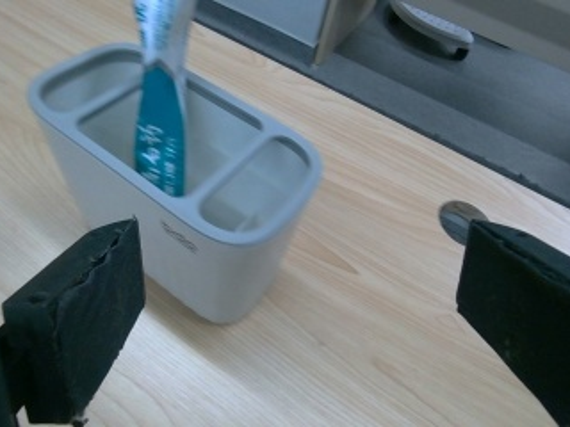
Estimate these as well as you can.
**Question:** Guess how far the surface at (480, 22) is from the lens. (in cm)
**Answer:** 115 centimeters

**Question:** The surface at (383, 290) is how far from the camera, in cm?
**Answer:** 29 centimeters

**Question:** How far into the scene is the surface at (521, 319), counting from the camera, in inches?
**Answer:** 3 inches

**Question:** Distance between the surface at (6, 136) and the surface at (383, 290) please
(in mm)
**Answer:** 324 millimeters

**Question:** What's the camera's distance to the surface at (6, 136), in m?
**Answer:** 0.30 meters

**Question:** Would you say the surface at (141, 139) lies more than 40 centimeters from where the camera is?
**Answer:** no

